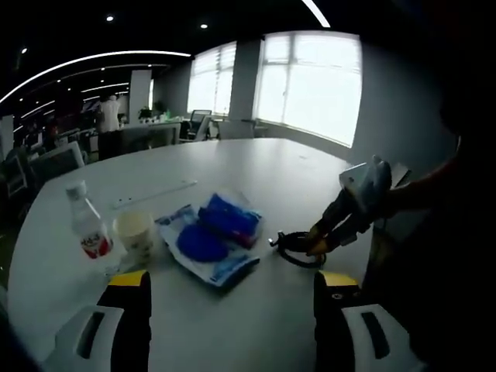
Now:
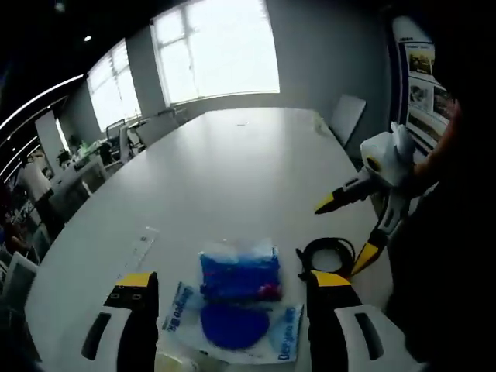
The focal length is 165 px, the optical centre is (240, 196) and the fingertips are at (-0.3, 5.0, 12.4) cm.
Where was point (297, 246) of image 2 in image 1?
[282, 230]
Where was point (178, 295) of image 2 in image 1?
[183, 209]
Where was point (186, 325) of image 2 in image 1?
[171, 228]
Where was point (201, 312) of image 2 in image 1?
[187, 226]
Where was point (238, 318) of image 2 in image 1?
[207, 241]
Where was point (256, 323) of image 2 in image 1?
[217, 252]
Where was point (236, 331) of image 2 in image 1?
[200, 247]
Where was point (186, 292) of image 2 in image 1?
[188, 211]
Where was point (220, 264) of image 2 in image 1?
[222, 202]
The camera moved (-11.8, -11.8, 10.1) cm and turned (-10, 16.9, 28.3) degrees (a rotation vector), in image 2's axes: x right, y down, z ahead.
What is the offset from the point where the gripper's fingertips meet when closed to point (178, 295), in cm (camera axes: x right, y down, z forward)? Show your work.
Same point in image 1: (183, 209)
Lens distortion: too large to triangulate
Estimated depth: about 26.1 cm
Right of the camera: about -11.9 cm
Down from the camera: about 19.1 cm
From the fingertips = (right, down, depth) - fingertips = (-11.9, 19.1, 26.1) - (-0.3, 5.0, 12.4) = (-11.6, 14.1, 13.7) cm
Between the fingers? no
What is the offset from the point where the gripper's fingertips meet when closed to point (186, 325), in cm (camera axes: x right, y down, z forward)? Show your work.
Same point in image 1: (171, 228)
Lens distortion: too large to triangulate
Estimated depth: about 21.1 cm
Right of the camera: about -9.4 cm
Down from the camera: about 22.6 cm
From the fingertips = (right, down, depth) - fingertips = (-9.4, 22.6, 21.1) - (-0.3, 5.0, 12.4) = (-9.1, 17.6, 8.7) cm
Between the fingers? no
